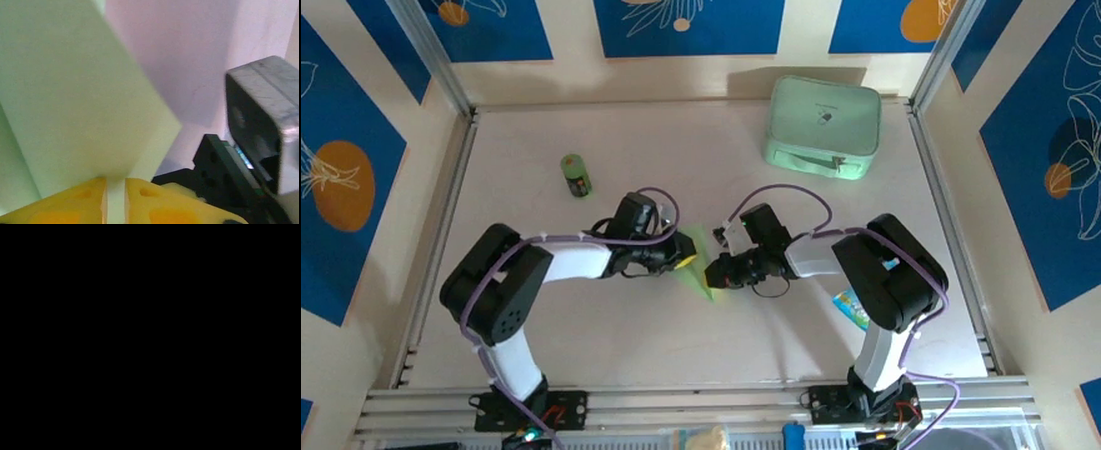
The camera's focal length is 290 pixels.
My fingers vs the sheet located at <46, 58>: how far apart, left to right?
2.0 cm left.
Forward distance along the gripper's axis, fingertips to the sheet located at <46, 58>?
0.6 cm.
